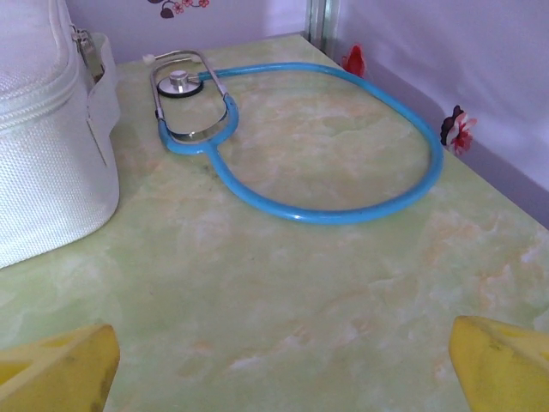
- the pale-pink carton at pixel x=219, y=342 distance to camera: No pale-pink carton in view.
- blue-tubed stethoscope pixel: x=343, y=214
